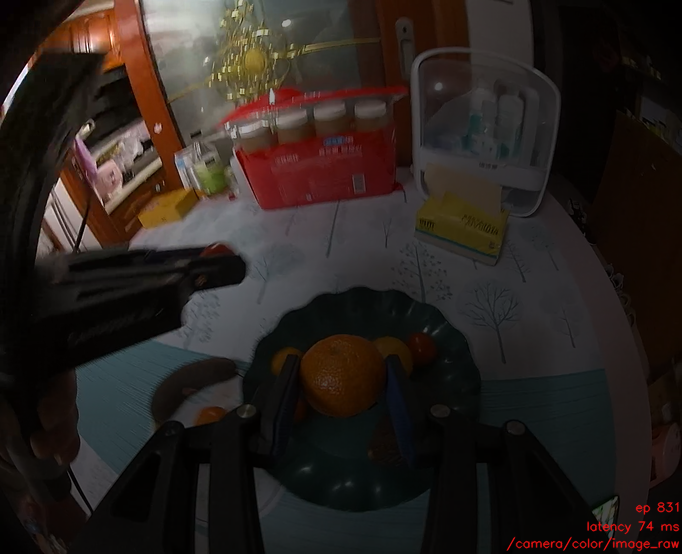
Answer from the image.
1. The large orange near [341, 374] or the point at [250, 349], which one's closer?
large orange near [341, 374]
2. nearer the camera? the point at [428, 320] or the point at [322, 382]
point at [322, 382]
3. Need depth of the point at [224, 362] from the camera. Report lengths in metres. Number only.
0.275
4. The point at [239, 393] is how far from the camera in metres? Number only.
0.272
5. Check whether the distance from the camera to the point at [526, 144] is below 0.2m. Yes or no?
no
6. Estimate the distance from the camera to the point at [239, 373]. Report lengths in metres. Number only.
0.289
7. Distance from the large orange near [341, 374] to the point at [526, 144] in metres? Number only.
0.468
